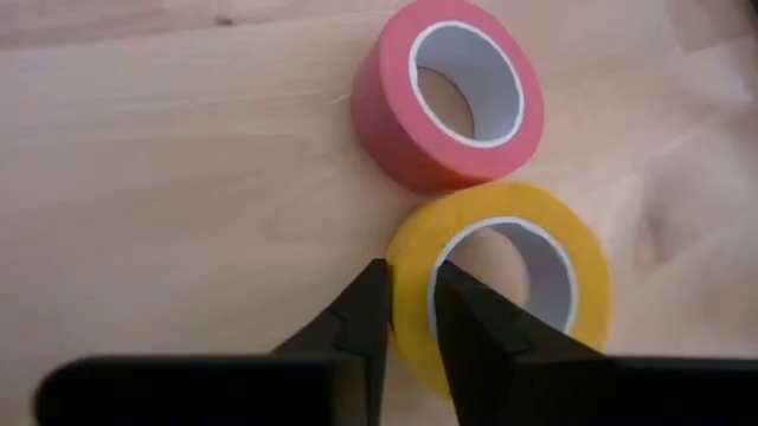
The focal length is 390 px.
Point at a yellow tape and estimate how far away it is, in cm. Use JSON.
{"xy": [509, 284], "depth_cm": 13.6}
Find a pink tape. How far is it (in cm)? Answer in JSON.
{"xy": [450, 96], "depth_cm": 14.1}
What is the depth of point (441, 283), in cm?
9.5
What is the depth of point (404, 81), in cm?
10.6
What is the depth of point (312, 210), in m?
0.114
